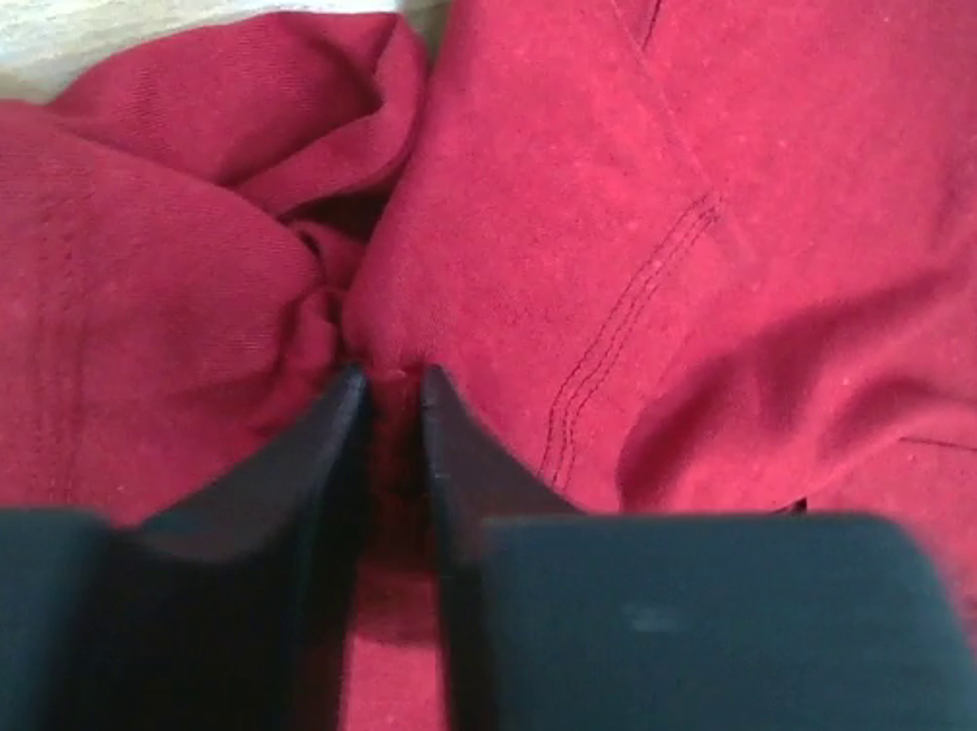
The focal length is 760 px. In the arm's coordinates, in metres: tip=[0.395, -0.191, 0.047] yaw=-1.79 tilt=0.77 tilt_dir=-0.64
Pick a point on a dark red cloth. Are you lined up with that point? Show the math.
Dark red cloth: at (672, 182)
Spot straight below the gripper: (392, 381)
Error right in the picture: about 0.078 m
Error up in the picture: about 0.037 m
Picture right, in the arm's axes = (cos(yaw), sin(yaw)) = (cos(-1.79), sin(-1.79)) = (-0.217, -0.976)
Picture up, in the arm's axes = (-sin(yaw), cos(yaw)) = (0.976, -0.217)
Move = error right * picture right + error up * picture up = 0.078 * (-0.217, -0.976) + 0.037 * (0.976, -0.217) = (0.019, -0.084) m
Target = tip + move = (0.395, -0.191) + (0.019, -0.084) = (0.414, -0.275) m
Length of the move = sqrt(0.019^2 + (-0.084)^2) = 0.086 m
Lined up (within 0.02 m)? 0.086 >= 0.02, so no
